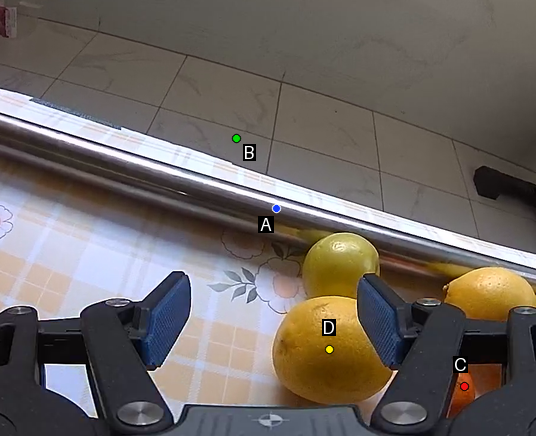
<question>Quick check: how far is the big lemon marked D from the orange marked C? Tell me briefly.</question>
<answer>Somewhere around 8.9 centimetres.</answer>
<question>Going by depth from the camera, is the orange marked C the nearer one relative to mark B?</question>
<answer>Yes</answer>
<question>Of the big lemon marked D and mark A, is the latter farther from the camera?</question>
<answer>Yes</answer>
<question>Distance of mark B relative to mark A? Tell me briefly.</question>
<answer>About 85.5 centimetres, straight-line.</answer>
